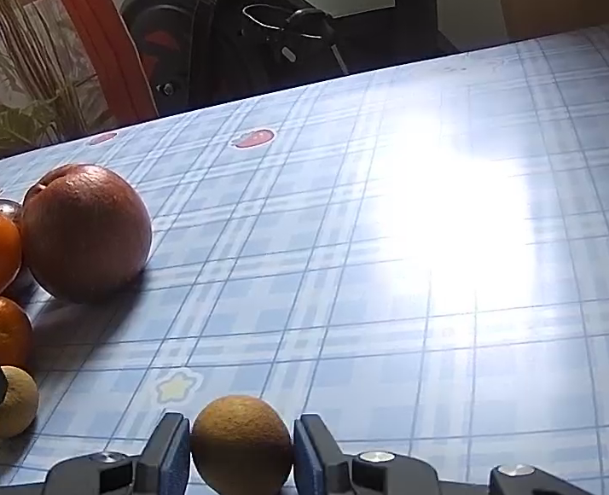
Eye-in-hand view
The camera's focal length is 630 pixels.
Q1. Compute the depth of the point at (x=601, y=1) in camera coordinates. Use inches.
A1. Close to 18.1in.

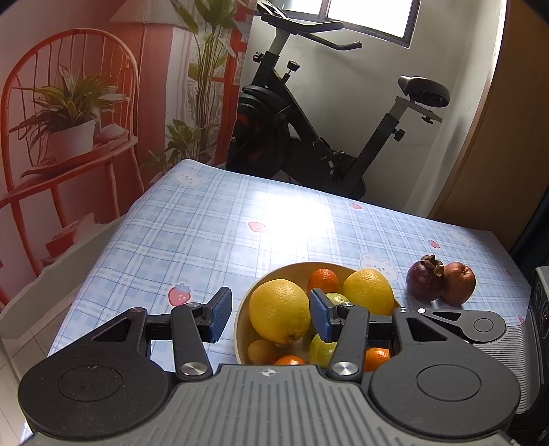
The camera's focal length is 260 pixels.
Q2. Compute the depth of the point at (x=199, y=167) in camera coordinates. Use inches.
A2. Close to 19.5in.

